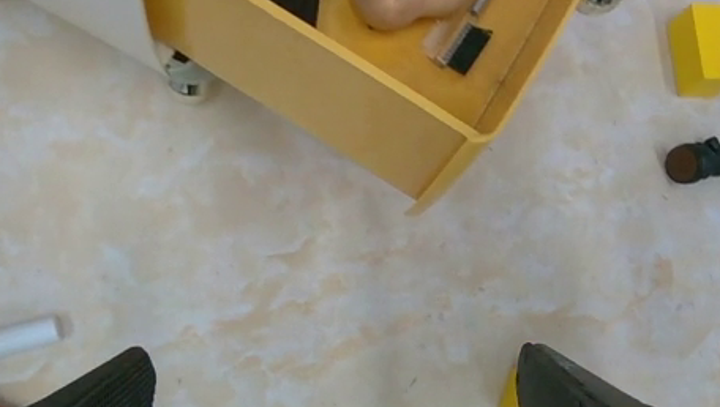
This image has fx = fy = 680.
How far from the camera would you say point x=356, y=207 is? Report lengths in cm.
38.1

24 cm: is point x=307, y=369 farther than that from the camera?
yes

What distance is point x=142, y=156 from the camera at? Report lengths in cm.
36.7

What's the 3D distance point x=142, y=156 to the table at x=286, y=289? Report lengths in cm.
10.5

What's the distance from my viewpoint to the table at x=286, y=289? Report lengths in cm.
36.0

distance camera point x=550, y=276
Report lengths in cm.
39.0

